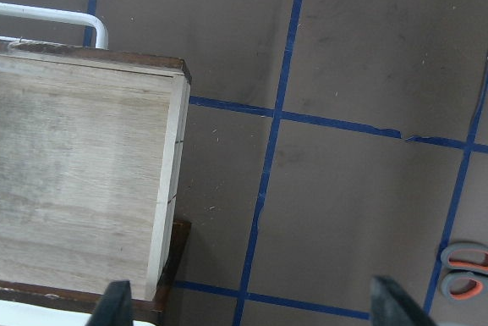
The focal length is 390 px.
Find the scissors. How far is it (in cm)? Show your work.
Location: (468, 271)
Edge pixels: (464, 242), (464, 300)
Apparent size = 300 - 242 = 58 px
Actual size: about 7.7 cm
Depth = focal length * actual size / apparent size = 390 * 7.7 / 58 = 51.8 cm
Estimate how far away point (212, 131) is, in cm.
48.8
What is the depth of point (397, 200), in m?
0.491
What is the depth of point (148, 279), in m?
0.328
